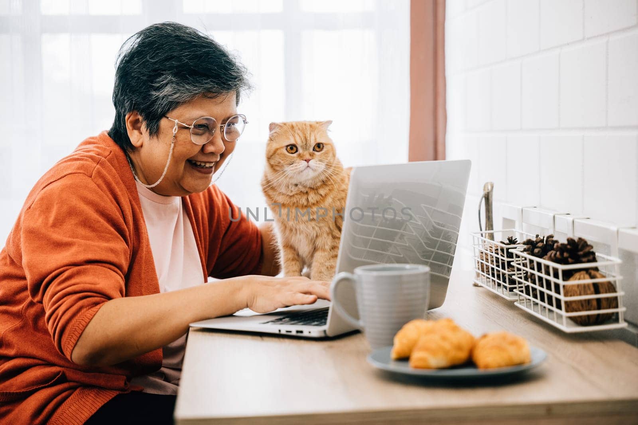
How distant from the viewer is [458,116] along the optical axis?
1.99 m

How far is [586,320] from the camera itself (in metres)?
0.87

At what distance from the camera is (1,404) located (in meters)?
1.12

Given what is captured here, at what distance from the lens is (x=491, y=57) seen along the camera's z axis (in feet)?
5.40

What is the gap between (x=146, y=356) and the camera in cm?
119

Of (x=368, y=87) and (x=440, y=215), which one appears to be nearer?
(x=440, y=215)

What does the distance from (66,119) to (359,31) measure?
117 cm

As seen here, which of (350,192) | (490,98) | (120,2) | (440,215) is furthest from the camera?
(120,2)

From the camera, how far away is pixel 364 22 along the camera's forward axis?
7.17 feet

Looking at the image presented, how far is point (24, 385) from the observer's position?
1126mm

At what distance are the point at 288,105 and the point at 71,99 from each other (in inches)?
32.3

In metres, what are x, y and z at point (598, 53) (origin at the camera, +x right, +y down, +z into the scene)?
(0.54, -0.30, 1.07)

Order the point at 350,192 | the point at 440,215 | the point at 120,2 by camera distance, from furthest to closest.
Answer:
1. the point at 120,2
2. the point at 440,215
3. the point at 350,192

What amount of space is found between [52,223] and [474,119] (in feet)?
4.27

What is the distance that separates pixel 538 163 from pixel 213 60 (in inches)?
31.7

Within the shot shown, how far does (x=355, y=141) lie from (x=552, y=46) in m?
1.07

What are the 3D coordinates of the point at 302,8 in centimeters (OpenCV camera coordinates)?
(-7, -79, 216)

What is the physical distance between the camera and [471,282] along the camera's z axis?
1.35 meters

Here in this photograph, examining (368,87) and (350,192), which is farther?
(368,87)

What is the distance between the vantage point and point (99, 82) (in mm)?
2117

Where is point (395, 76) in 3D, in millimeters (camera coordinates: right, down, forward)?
(306, -544, 2238)

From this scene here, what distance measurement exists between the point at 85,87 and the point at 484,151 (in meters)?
1.47

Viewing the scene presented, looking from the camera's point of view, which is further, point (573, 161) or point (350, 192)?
point (573, 161)
